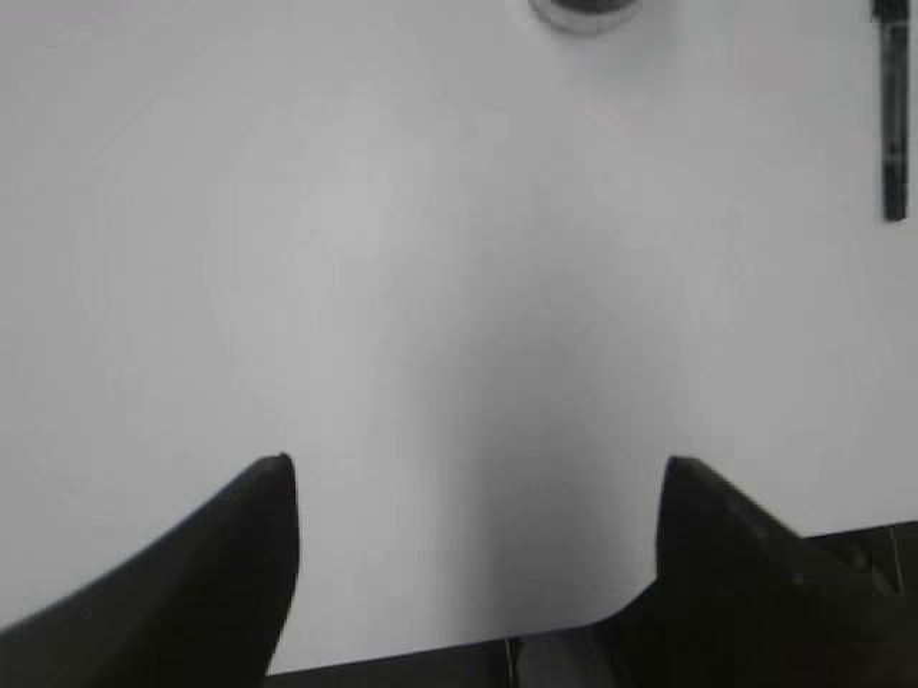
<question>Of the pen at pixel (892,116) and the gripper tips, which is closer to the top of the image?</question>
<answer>the pen at pixel (892,116)</answer>
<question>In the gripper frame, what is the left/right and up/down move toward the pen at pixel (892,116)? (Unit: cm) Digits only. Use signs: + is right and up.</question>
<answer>20.1, 4.4</answer>
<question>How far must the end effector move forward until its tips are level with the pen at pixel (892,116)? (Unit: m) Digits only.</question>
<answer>0.250</answer>
